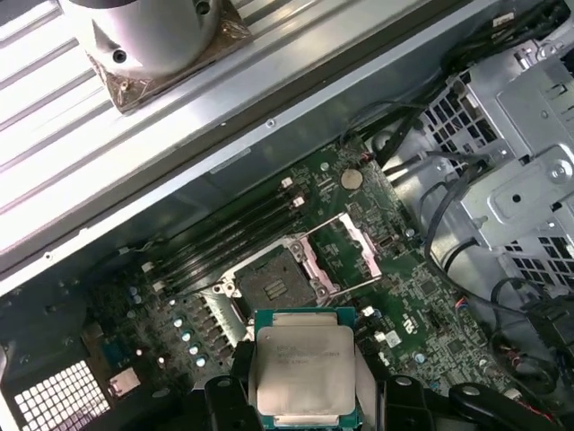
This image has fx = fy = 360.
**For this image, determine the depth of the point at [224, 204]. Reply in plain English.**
Estimated at 33.7 centimeters.

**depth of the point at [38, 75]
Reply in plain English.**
Depth: 37.9 centimeters.

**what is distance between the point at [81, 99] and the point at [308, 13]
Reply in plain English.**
About 25.8 centimeters.

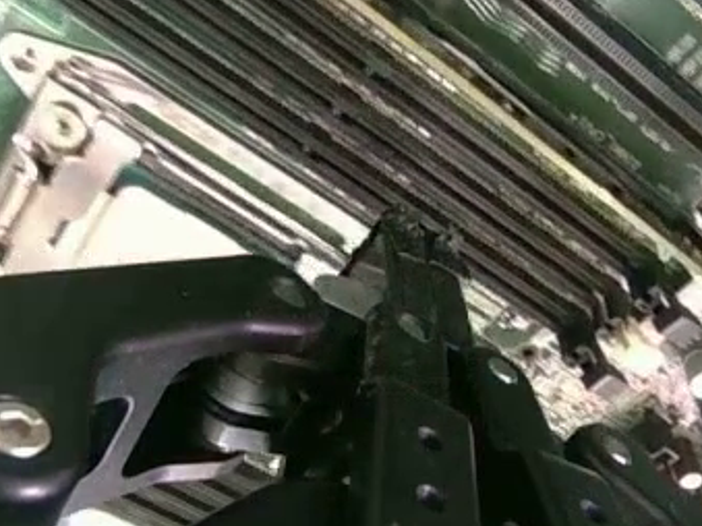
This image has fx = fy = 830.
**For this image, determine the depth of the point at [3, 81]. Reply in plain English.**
Estimated at 16.4 centimeters.

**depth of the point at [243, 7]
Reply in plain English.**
Depth: 14.9 centimeters.

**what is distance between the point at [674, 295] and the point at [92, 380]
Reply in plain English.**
About 12.7 centimeters.

